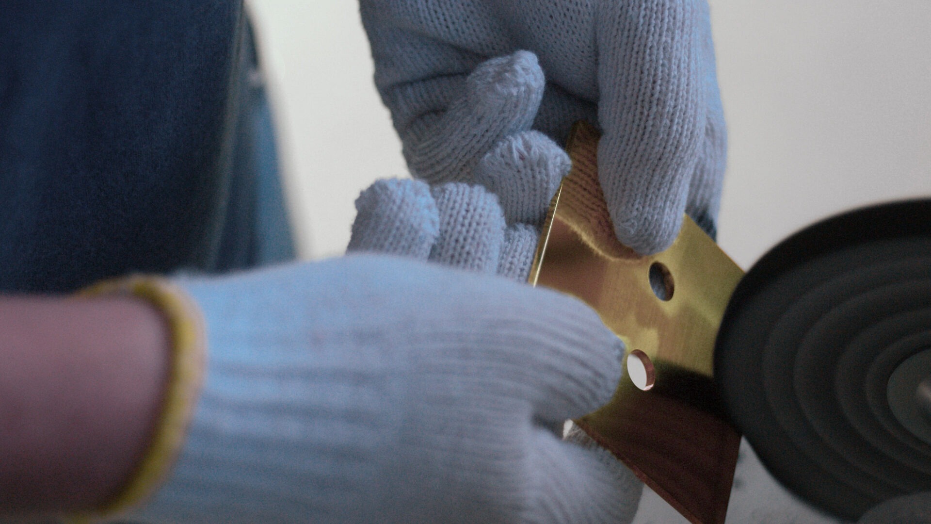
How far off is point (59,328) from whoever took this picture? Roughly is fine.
32 centimeters

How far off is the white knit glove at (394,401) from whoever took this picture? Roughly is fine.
35 centimeters

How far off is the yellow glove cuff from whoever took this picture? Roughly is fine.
32 centimeters

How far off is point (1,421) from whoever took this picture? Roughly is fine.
31 centimeters

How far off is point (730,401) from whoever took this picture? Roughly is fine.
51 centimeters

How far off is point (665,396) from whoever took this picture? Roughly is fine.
52 centimeters

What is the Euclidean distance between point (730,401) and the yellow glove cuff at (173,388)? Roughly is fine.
30 centimeters

